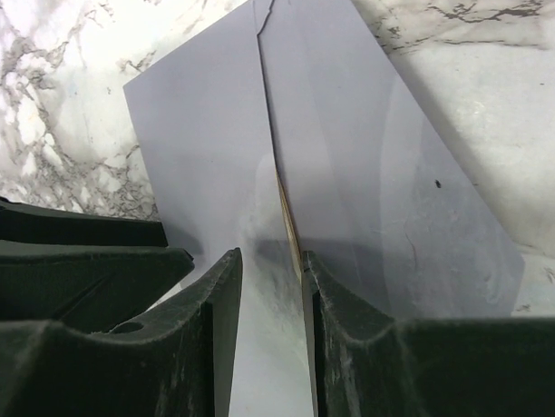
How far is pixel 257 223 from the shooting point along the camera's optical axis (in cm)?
16.3

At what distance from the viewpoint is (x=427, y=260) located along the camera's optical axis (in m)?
0.12

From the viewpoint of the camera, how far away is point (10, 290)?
0.13m

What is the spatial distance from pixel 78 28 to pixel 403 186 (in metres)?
0.23

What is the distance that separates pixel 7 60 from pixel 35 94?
0.05 m

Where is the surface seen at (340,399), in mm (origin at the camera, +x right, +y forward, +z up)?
(11, 63, -34)

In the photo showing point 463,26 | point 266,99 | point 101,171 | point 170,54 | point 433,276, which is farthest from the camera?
point 101,171

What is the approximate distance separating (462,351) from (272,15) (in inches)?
5.49

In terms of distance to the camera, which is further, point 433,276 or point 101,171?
point 101,171

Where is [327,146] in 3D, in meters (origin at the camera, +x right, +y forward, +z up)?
(0.019, 0.135, 0.023)

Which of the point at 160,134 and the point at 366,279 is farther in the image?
the point at 160,134

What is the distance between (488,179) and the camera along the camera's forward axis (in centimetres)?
10.5

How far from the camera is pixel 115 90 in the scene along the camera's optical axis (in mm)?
217

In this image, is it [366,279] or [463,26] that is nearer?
[463,26]

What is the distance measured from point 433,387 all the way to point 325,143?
11.4cm

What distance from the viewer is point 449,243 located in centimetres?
11.6

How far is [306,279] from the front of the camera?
11.9 centimetres

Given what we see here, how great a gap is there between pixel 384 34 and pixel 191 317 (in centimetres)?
10.3

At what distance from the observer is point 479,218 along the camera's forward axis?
109 mm

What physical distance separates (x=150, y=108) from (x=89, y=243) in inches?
3.12

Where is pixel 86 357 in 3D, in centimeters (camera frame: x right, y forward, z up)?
(-2.3, 4.2, -1.8)

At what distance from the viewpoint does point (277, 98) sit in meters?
0.14

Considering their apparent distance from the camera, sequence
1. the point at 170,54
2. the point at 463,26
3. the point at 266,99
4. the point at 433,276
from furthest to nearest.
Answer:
1. the point at 170,54
2. the point at 266,99
3. the point at 433,276
4. the point at 463,26
